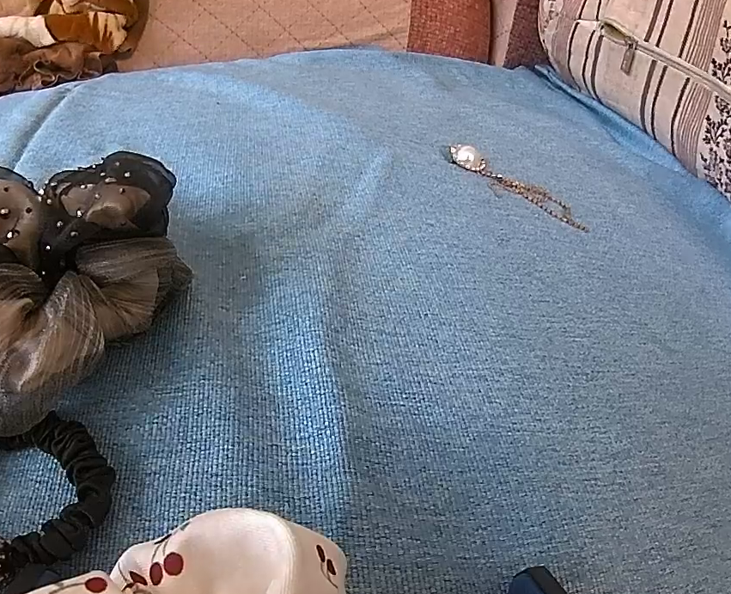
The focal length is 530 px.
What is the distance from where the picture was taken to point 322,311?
16.5 centimetres

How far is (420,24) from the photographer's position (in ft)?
1.554

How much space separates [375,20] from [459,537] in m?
0.476

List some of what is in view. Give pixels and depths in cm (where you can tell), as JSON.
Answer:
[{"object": "black hair tie", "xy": [4, 503]}, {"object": "chain", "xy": [510, 185]}, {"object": "blue cloth", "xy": [424, 357], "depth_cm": 15.6}]

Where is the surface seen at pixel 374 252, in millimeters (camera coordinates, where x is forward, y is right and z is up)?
(195, 3, 17)

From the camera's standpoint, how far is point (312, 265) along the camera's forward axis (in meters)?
0.184

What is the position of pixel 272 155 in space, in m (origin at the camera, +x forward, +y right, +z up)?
(0.250, -0.043, 0.071)

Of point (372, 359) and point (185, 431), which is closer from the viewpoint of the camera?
point (185, 431)

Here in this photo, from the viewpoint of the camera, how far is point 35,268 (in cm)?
12.1

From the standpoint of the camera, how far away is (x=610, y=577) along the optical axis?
0.353 ft

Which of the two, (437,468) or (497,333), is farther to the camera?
(497,333)

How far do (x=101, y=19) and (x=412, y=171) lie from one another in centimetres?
31.5

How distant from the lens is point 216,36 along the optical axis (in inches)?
16.86

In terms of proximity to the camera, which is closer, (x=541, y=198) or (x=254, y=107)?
(x=541, y=198)

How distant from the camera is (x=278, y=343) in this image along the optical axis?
0.152m

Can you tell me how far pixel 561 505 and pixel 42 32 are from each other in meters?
0.480

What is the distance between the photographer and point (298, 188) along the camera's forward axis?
0.226 metres

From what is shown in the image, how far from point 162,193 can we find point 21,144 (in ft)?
0.631
